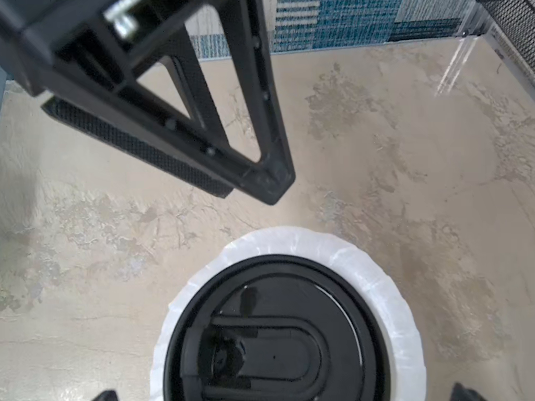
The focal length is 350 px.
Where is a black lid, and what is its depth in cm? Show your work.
Pixel: (278, 386)
Edge pixels: (164, 384), (389, 384)
Span in the image = 389 − 164 = 225 px
Real span ≈ 8.8 cm
Distance from the camera = focal length × real span ÷ span in the image = 350 × 8.8 ÷ 225 = 13.7 cm
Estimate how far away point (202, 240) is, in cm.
36.2
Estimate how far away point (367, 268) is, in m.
0.17
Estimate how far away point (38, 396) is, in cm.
28.2
